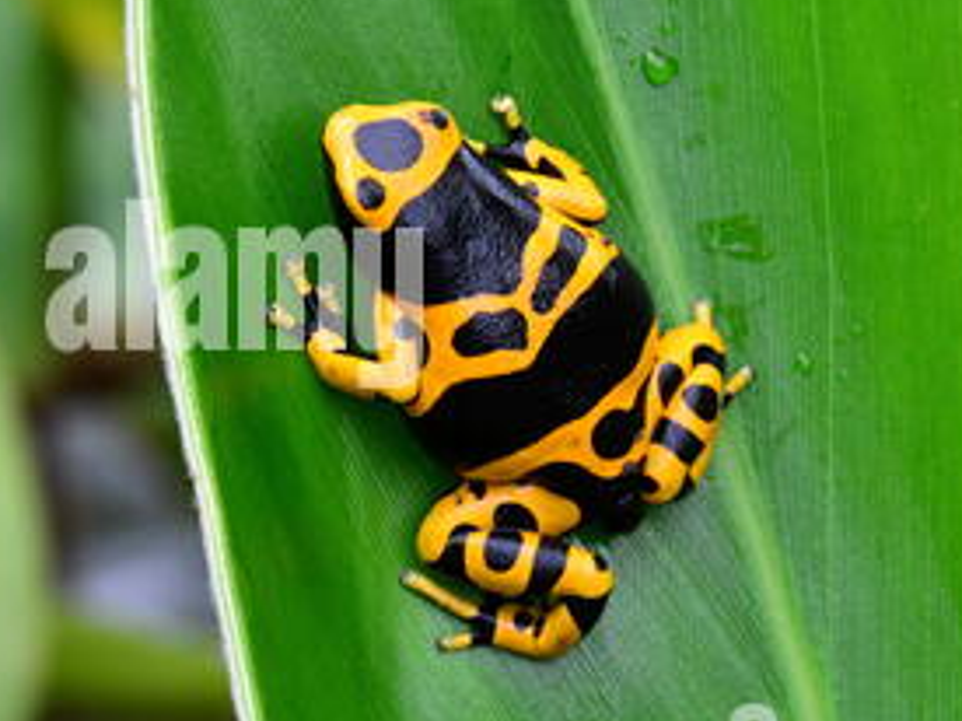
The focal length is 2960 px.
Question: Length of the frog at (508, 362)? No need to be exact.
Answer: 4cm

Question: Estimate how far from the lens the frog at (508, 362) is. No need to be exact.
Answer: 20cm

